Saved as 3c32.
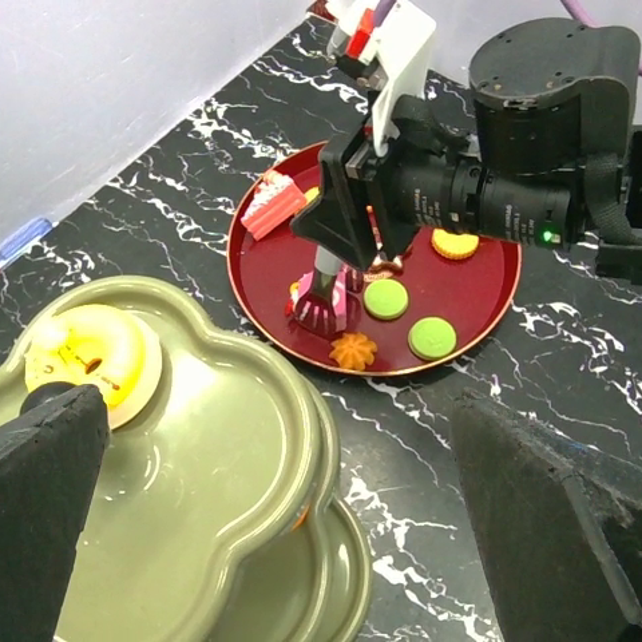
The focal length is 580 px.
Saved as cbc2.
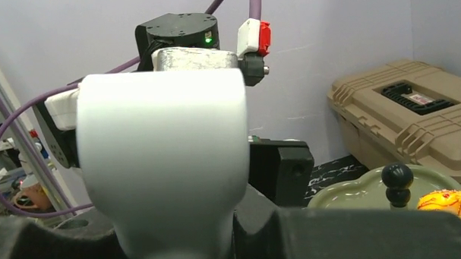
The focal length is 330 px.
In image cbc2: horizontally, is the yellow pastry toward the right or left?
right

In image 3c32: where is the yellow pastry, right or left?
left

